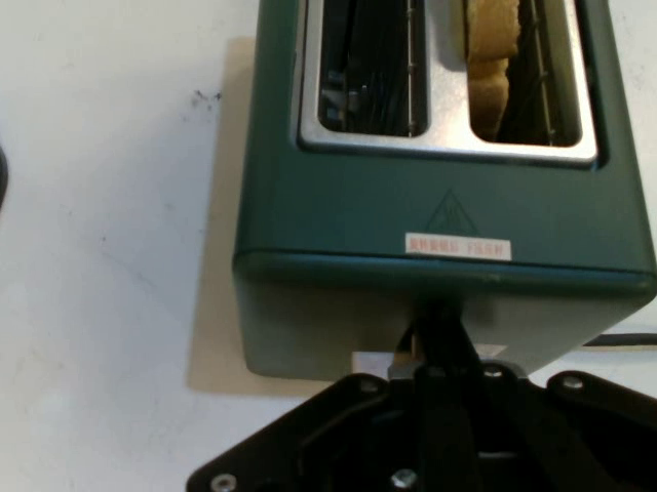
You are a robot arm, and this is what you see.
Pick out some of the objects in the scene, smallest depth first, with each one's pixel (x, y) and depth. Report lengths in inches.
green toaster: [371, 197], 7.0 in
bread slice: [494, 27], 7.3 in
bread slice: [476, 70], 7.7 in
bread slice: [489, 96], 8.0 in

